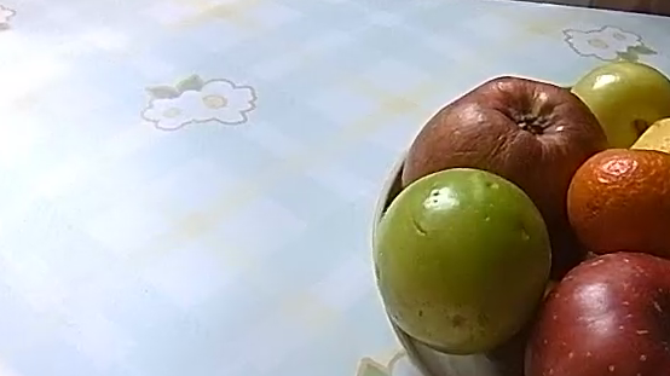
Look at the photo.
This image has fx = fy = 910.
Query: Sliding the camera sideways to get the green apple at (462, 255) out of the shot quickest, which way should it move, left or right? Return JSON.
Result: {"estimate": "left"}
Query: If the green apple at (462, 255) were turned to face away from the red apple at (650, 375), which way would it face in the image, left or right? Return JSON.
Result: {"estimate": "left"}
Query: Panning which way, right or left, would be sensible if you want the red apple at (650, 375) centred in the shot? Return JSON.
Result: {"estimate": "right"}
